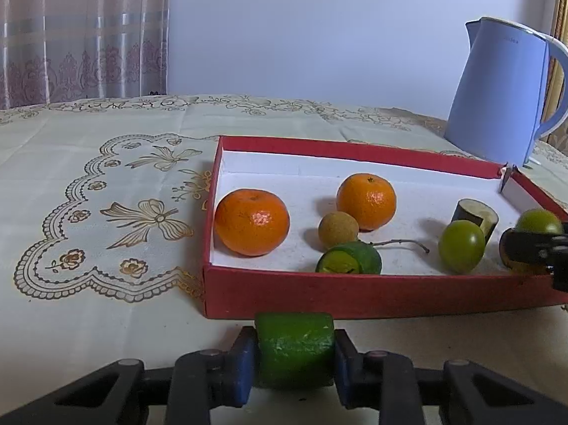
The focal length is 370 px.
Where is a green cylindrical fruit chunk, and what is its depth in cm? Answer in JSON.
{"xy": [296, 344], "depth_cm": 13.5}
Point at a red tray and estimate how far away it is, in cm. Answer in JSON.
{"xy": [302, 171], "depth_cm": 33.5}
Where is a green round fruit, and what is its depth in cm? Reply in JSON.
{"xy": [462, 240], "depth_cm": 22.8}
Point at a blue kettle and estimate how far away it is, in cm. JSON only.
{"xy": [496, 123], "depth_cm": 49.0}
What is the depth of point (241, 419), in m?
0.136
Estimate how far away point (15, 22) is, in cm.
58.0
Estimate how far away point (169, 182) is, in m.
0.302
